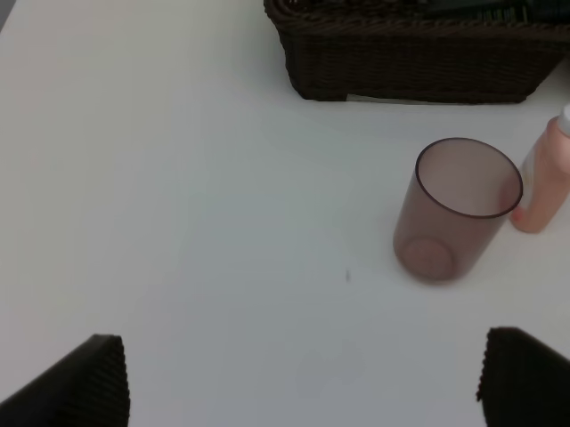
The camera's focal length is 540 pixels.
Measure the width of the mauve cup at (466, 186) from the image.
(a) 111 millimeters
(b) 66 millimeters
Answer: b
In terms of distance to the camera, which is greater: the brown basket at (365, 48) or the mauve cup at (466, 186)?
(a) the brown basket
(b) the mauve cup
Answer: a
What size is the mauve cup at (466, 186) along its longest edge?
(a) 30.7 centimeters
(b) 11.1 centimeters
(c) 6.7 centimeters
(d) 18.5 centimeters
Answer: b
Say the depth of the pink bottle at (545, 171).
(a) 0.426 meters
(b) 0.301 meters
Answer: a
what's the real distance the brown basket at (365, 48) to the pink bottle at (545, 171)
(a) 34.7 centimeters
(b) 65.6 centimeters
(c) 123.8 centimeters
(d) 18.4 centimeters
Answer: d
